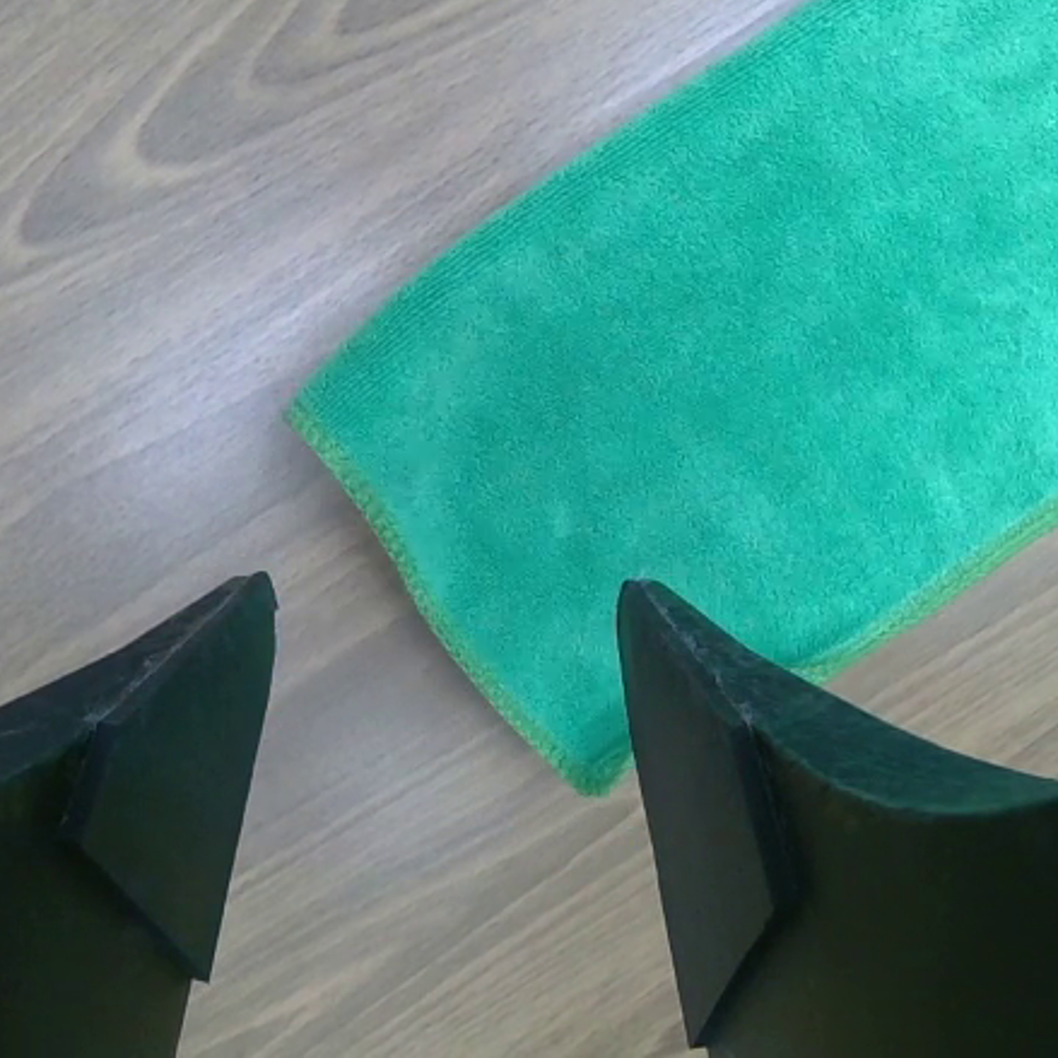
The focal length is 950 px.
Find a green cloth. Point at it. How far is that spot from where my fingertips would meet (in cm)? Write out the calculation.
Where the fingertips would meet: at (444, 596), depth ≈ 14.9 cm
Green cloth: at (900, 285), depth ≈ 24.1 cm
Forward = object depth − fingertip depth = 24.1 − 14.9 = 9.2 cm
Right of the fingertips ≈ 11.3 cm
Down from the fingertips ≈ -6.9 cm
Straight-line distance = √(forward² + right² + down²) = √(9.2² + 11.3² + (-6.9)²) = 16.1 cm
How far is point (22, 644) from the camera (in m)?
0.244
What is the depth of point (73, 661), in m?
0.246
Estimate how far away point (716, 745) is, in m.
0.087
